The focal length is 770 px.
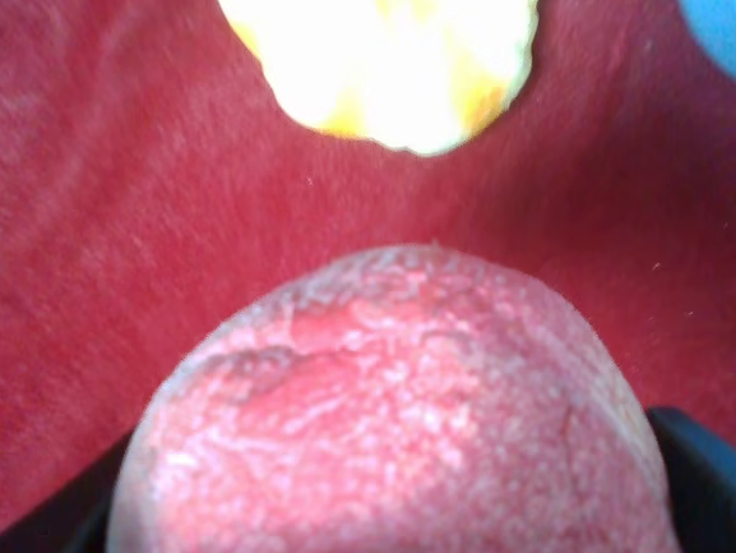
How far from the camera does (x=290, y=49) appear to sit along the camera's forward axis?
0.800ft

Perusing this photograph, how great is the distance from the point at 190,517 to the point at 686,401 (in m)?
0.300

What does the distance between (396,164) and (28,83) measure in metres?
0.132

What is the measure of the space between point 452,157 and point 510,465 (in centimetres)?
22.7

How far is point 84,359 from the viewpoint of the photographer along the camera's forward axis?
11.90 inches

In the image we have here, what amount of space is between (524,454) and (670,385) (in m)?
0.278

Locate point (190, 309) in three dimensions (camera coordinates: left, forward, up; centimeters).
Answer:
(6.8, 30.1, -1.3)

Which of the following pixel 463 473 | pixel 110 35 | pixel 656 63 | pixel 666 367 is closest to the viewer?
pixel 463 473

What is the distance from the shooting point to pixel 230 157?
0.286 meters

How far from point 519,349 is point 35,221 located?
0.245m

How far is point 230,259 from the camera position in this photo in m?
0.297

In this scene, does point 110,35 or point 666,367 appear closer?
point 110,35

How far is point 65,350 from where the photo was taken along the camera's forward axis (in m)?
0.301

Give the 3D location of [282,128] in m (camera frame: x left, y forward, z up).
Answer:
(0.031, 0.284, 0.054)

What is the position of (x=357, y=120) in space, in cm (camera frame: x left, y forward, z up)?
(0.3, 25.2, 5.1)

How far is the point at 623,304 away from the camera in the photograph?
31.8 centimetres

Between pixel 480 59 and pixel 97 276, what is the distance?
0.161 metres

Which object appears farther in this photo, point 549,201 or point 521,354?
point 549,201

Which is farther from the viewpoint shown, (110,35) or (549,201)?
(549,201)

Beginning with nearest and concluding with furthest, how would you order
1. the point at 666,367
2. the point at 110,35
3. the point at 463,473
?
the point at 463,473 < the point at 110,35 < the point at 666,367

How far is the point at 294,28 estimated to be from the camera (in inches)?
9.54

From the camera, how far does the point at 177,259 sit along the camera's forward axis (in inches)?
11.60

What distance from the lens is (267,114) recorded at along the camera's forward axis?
28.3 centimetres
